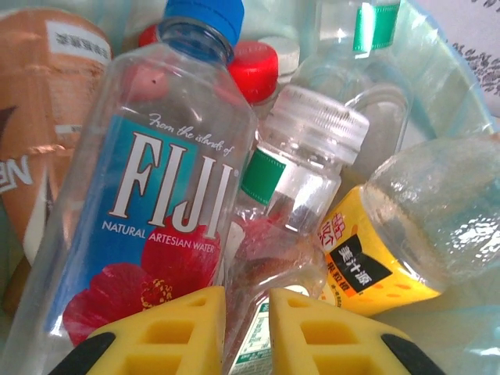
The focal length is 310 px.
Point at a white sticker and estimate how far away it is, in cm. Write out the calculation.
Pixel: (68, 39)
Opposite edges: (48, 35), (110, 49)
Apparent span = sqrt((110 - 48)^2 + (49 - 35)^2) = 64 px
True span: about 2.7 cm
Depth = focal length * true span / apparent span = 310 * 2.7 / 64 = 13.1 cm
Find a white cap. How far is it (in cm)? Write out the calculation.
Pixel: (326, 125)
Opposite edges: (276, 101), (361, 141)
Apparent span = sqrt((361 - 276)^2 + (141 - 101)^2) = 94 px
True span: about 3.9 cm
Depth = focal length * true span / apparent span = 310 * 3.9 / 94 = 12.9 cm
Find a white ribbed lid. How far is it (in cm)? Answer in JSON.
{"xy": [287, 48], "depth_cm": 19.3}
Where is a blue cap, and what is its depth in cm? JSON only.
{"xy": [223, 15], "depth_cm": 11.0}
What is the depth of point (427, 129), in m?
0.18
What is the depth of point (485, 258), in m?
0.12
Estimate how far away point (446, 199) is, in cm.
12.6
